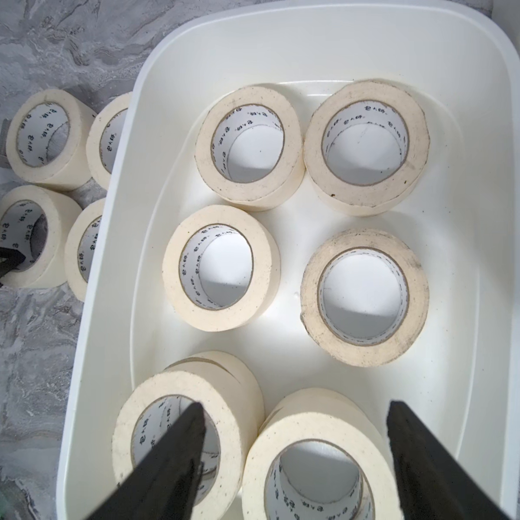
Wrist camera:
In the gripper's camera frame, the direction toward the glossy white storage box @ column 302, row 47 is up.
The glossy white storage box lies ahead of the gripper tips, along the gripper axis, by 300 mm.
